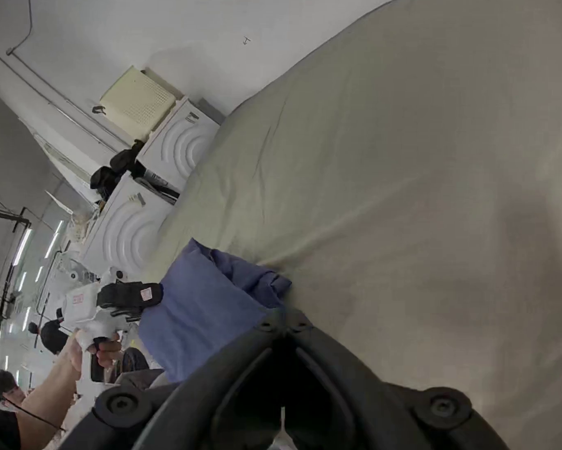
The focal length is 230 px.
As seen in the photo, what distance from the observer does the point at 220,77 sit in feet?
4.07

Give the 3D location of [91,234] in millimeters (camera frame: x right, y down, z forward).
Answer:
(-980, 69, 951)

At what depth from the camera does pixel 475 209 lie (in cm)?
12.9

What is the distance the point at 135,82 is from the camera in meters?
1.22

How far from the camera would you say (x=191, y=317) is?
0.24m

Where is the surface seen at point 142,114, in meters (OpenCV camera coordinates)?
(-0.941, -0.727, 1.272)

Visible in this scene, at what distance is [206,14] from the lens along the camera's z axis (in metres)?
0.83

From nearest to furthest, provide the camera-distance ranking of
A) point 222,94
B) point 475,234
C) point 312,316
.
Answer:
point 475,234
point 312,316
point 222,94

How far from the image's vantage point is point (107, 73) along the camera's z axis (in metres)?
1.39

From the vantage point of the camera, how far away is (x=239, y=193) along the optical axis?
18.87 inches

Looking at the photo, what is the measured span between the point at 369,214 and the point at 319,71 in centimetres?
53.2

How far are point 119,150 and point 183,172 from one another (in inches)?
42.92

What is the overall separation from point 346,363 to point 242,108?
1321 millimetres

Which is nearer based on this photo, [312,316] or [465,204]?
[465,204]

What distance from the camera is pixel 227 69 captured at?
1164 mm

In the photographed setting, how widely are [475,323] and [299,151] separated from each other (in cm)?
34.0

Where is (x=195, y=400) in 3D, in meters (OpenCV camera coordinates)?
(-0.023, 0.047, 0.048)

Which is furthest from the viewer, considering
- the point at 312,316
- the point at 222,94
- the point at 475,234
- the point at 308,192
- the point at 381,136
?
the point at 222,94

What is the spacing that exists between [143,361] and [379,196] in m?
1.40

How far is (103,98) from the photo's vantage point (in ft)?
3.54

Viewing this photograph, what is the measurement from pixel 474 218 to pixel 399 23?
0.53 metres

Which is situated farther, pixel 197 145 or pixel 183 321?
pixel 197 145

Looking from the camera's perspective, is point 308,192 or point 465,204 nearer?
point 465,204
